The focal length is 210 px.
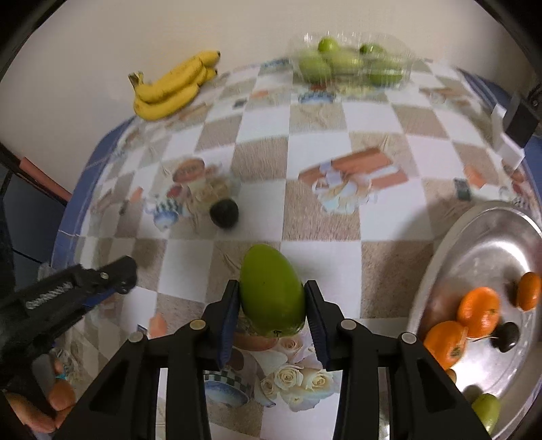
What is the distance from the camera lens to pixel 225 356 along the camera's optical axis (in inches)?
2.79

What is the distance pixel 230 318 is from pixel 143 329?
0.172m

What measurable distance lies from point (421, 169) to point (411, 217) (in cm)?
5.8

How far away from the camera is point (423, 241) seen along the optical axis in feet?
0.451

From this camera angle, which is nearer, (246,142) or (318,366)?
(318,366)

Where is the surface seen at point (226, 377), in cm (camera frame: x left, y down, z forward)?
(3.7, 12.4, 14.3)

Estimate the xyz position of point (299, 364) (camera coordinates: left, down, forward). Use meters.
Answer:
(-0.022, 0.101, 0.135)

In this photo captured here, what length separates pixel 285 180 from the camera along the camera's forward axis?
0.195 meters

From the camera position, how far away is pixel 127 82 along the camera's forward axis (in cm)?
33.9

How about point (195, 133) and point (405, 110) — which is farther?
point (195, 133)

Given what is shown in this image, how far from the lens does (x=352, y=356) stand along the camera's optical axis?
5.8 cm

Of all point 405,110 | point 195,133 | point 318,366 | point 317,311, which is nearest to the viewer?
point 317,311

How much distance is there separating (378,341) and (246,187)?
179mm

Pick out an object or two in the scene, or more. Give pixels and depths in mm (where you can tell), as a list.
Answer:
- dark fruit (506, 335)
- black adapter (521, 118)
- green mango (273, 292): 99 mm
- silver tray (474, 243)
- green fruit (486, 407)

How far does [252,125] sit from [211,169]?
0.077 m

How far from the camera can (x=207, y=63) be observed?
307 mm

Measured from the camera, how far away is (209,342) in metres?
0.069

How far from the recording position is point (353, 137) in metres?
0.190
